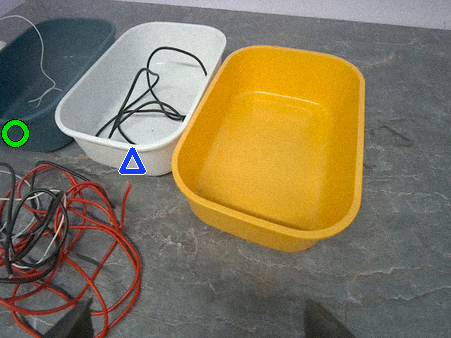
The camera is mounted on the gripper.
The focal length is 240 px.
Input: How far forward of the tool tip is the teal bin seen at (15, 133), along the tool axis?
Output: around 229 mm
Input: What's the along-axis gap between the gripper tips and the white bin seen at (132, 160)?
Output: around 186 mm
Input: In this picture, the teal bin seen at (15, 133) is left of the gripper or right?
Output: left
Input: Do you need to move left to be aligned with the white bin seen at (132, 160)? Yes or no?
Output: yes
